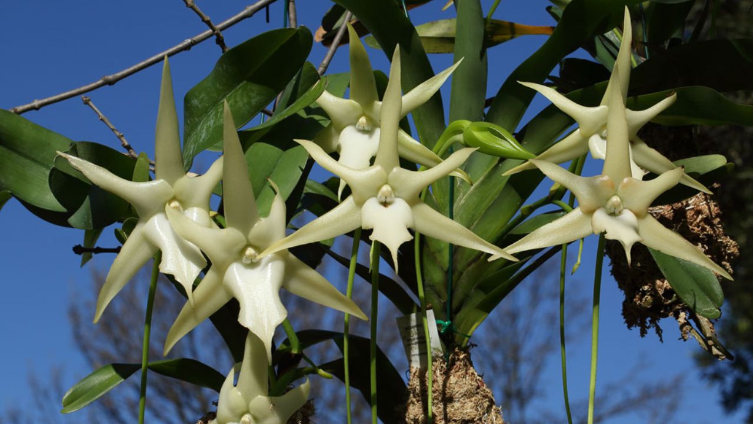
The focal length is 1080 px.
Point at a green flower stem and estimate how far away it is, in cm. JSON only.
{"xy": [425, 327], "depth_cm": 62.3}
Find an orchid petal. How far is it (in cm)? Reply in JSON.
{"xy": [237, 180], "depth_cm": 54.6}
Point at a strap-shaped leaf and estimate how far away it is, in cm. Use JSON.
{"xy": [125, 371], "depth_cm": 70.0}
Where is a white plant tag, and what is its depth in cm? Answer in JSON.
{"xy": [419, 338], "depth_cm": 72.1}
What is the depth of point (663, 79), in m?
0.814
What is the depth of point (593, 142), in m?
0.603
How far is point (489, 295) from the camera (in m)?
0.733
